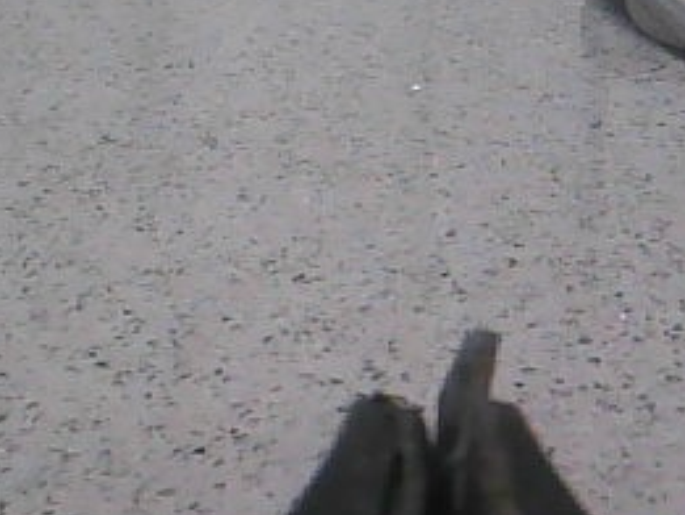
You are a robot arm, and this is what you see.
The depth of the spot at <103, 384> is 26.2 cm.
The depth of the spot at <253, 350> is 27.1 cm.
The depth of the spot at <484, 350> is 13.4 cm.
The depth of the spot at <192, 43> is 43.6 cm.
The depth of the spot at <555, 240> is 30.8 cm.
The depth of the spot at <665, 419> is 24.5 cm.
